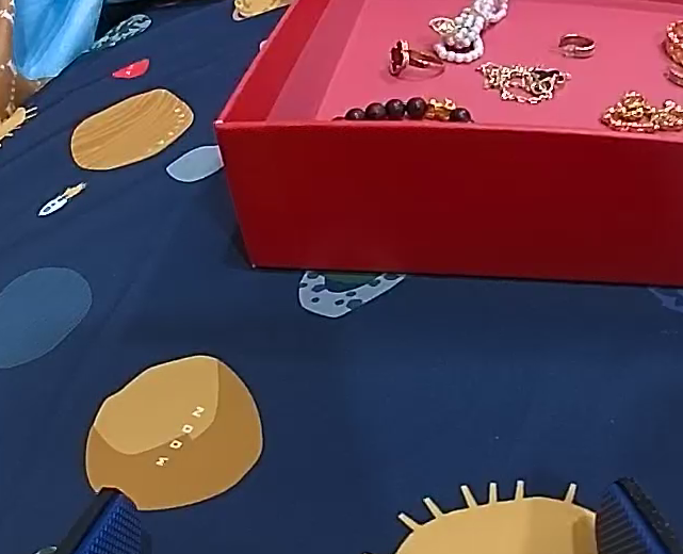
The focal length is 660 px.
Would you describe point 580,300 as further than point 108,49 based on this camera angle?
No

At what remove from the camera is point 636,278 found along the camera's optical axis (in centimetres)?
16.6

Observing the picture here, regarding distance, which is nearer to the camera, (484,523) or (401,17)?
(484,523)

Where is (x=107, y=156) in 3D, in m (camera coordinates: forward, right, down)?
(0.253, -0.096, -0.050)

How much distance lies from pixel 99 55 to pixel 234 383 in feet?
0.847

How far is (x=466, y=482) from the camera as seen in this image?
0.446 feet

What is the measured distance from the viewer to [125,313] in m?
0.184

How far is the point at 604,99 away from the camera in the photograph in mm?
245

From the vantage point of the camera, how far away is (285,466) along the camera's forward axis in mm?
143

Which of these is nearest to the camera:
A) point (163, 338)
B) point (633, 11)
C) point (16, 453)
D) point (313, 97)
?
point (16, 453)

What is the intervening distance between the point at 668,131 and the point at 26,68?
0.326 meters

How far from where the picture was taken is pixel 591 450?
13.7 centimetres

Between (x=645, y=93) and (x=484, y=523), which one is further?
(x=645, y=93)

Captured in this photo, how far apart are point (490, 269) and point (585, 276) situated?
0.026 m

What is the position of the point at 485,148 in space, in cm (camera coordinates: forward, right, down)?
(14.7, 3.3, -3.0)

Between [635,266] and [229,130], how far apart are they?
11.1 centimetres

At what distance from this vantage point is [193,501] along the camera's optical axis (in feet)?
0.455

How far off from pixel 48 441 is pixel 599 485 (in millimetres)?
135

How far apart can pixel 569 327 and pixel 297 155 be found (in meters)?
0.082

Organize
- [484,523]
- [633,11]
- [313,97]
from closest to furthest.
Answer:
[484,523] → [313,97] → [633,11]

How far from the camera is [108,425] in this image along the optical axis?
15.6 centimetres

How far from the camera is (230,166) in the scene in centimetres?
16.4

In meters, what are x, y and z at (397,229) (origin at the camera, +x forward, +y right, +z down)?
(0.170, 0.015, -0.012)
